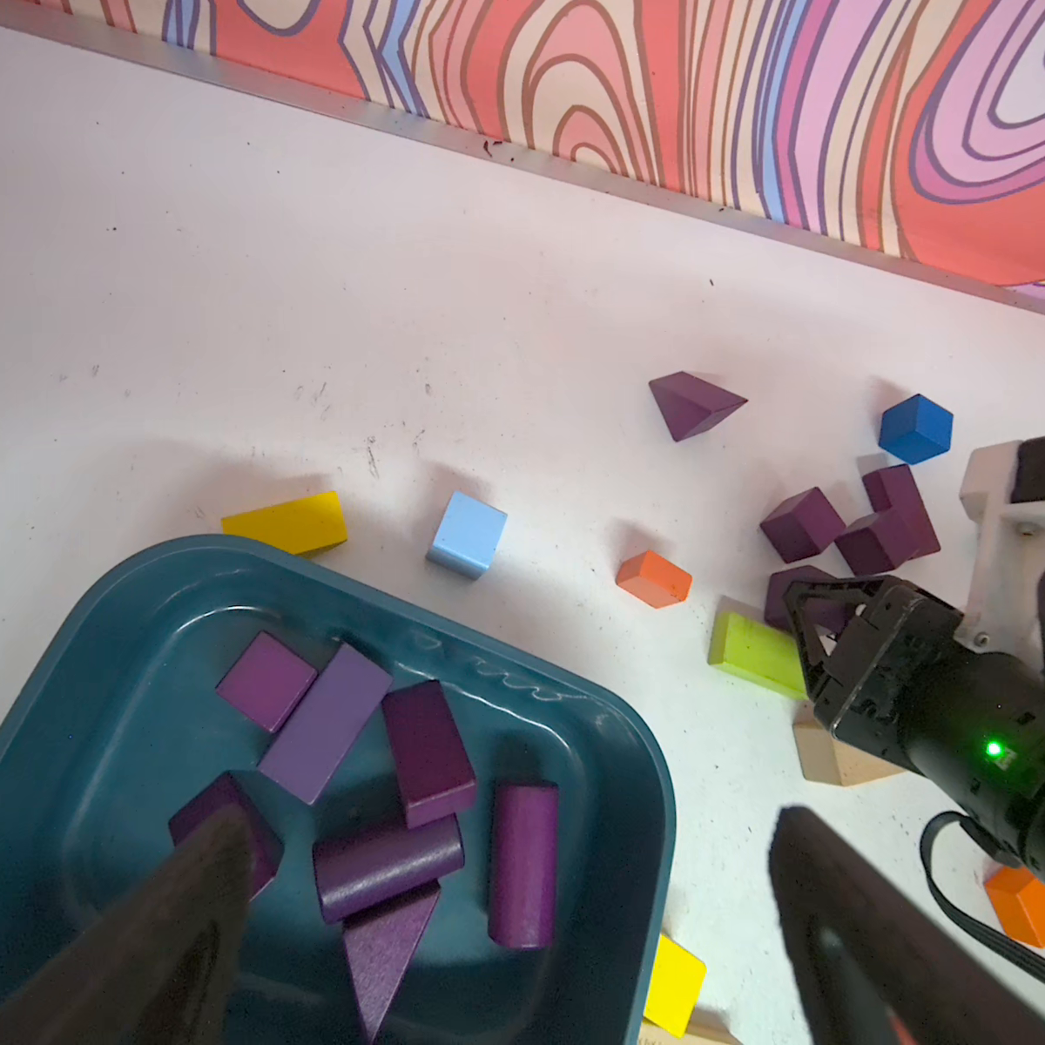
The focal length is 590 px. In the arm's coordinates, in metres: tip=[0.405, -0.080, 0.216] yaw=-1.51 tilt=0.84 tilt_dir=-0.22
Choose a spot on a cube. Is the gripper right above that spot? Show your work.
Cube: pixel (468, 531)
Where the gripper would land: (393, 772)
Error right in the image: about 0.031 m
Error up in the image: about 0.102 m
Image right, in the arm's axes = (cos(yaw), sin(yaw)) = (cos(-1.51), sin(-1.51)) = (0.061, -0.998)
Image up, in the arm's axes = (-sin(yaw), cos(yaw)) = (0.998, 0.061)
Move = error right * image right + error up * image up = 0.031 * (0.061, -0.998) + 0.102 * (0.998, 0.061) = (0.104, -0.025) m
Target = tip + move = (0.405, -0.080) + (0.104, -0.025) = (0.509, -0.105) m
Distance to move = sqrt(0.104^2 + (-0.025)^2) = 0.107 m
Lined up (within 0.02 m)? 0.107 >= 0.02, so no
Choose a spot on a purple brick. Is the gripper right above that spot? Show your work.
Purple brick: pixel (306, 752)
Where the gripper would land: (393, 772)
Error right in the image: about -0.036 m
Error up in the image: about 0.007 m
Image right, in the arm's axes = (cos(yaw), sin(yaw)) = (cos(-1.51), sin(-1.51)) = (0.061, -0.998)
Image up, in the arm's axes = (-sin(yaw), cos(yaw)) = (0.998, 0.061)
Move = error right * image right + error up * image up = -0.036 * (0.061, -0.998) + 0.007 * (0.998, 0.061) = (0.005, 0.036) m
Target = tip + move = (0.405, -0.080) + (0.005, 0.036) = (0.410, -0.044) m
Distance to move = sqrt(0.005^2 + 0.036^2) = 0.036 m
Lined up (within 0.02 m)? 0.036 >= 0.02, so no
